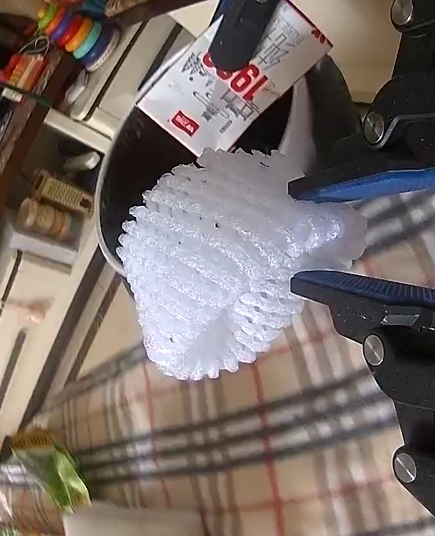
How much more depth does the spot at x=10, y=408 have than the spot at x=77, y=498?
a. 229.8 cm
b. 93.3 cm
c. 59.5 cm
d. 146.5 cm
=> b
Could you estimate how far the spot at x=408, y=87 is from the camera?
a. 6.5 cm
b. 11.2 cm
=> a
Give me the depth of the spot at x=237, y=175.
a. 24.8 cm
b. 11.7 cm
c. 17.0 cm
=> b
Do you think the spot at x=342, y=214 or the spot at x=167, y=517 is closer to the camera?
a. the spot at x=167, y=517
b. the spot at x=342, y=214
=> b
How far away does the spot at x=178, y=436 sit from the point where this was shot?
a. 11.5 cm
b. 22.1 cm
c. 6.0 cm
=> b
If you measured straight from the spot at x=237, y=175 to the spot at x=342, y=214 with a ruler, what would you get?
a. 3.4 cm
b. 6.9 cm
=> a
